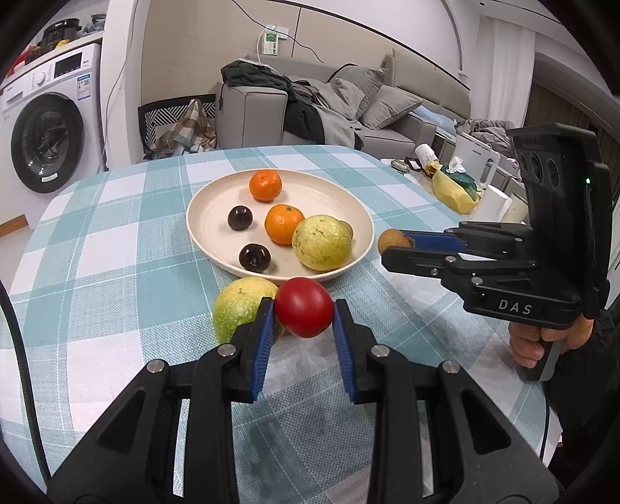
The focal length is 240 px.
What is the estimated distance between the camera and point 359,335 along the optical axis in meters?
0.090

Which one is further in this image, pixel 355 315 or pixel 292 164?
pixel 292 164

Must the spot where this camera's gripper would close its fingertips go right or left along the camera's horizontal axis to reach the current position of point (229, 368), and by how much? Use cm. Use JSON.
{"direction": "left", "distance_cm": 2.6}

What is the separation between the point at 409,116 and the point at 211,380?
1.764m

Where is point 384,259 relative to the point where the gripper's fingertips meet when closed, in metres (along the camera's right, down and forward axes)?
(0.057, -0.023, 0.030)

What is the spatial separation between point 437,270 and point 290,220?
13.3cm

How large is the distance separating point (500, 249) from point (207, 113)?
1658mm

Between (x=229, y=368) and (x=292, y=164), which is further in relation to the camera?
(x=292, y=164)

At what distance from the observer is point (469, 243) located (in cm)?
15.8

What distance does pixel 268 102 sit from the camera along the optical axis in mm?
821

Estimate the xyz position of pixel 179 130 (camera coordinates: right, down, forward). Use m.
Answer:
(-0.758, -0.682, 1.191)

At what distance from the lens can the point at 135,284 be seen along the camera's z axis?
0.169 m

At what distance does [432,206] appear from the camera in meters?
0.385

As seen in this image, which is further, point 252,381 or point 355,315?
point 355,315

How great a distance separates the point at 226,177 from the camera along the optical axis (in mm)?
281

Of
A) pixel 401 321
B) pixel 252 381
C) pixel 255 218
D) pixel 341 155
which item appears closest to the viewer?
pixel 252 381

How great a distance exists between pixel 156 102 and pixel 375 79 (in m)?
1.355

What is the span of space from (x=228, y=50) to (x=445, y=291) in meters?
1.688

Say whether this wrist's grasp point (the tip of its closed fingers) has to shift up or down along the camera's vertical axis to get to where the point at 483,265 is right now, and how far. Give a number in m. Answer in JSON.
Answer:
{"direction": "up", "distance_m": 0.021}

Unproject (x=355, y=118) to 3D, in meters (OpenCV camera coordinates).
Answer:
(0.315, -0.746, 1.277)

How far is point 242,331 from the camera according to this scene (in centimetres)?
9.3

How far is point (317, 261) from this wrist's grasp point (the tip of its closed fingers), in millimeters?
63

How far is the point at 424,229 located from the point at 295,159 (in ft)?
0.869

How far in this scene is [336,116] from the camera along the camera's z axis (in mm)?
1046

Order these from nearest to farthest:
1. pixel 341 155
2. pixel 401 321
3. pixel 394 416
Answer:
1. pixel 394 416
2. pixel 401 321
3. pixel 341 155

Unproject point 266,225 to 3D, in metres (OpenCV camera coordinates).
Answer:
(-0.036, -0.016, 0.224)

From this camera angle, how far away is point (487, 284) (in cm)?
9.6
